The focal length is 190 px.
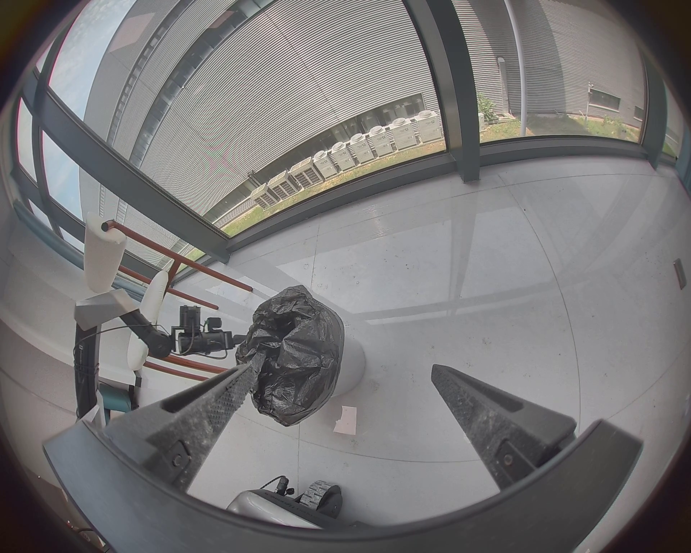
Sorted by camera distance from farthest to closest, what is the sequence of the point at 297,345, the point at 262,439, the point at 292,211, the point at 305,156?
1. the point at 292,211
2. the point at 305,156
3. the point at 262,439
4. the point at 297,345

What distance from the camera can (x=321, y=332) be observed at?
12.54 inches

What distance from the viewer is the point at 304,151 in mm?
675

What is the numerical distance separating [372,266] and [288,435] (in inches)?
25.15

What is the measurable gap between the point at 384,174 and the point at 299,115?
0.412m

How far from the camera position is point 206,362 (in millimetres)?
846

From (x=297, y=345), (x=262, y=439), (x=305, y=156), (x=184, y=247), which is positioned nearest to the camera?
(x=297, y=345)

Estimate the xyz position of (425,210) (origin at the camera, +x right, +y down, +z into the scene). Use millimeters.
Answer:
(289, -240, 618)

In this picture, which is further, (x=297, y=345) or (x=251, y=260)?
(x=251, y=260)

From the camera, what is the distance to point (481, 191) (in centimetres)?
53.7

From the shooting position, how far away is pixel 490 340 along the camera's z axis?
374 mm

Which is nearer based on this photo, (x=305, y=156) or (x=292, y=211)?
(x=305, y=156)

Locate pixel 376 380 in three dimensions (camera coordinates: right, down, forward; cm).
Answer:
(8.6, 27.9, 46.5)

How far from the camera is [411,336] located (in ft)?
1.559

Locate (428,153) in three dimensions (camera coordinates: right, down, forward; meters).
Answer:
(0.349, -0.517, 0.657)

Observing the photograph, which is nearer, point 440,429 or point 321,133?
point 440,429

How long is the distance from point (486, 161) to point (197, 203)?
144.6 centimetres

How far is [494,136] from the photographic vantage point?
0.494 metres

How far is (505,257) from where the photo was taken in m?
0.427

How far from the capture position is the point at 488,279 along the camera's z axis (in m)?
0.432

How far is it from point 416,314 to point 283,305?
0.348 meters

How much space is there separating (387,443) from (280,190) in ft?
3.508

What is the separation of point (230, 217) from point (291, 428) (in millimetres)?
1120
